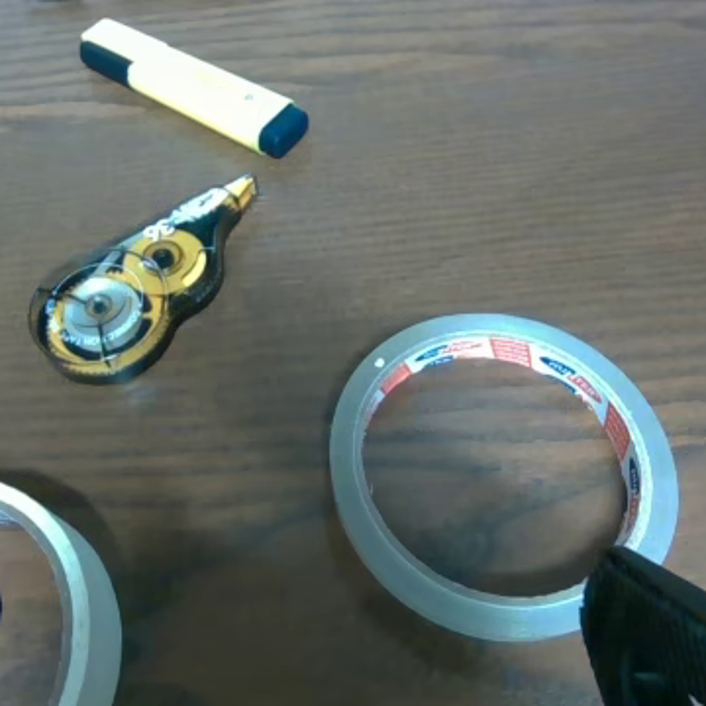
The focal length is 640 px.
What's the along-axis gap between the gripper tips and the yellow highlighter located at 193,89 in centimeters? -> ~21.6 cm
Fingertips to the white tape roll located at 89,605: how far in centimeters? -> ~8.2 cm
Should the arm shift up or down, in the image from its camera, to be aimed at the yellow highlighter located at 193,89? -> up
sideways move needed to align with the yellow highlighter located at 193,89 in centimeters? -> 3.8 cm left
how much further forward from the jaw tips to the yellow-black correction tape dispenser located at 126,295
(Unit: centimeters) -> ~13.2 cm
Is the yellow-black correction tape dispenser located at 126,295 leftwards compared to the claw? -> yep
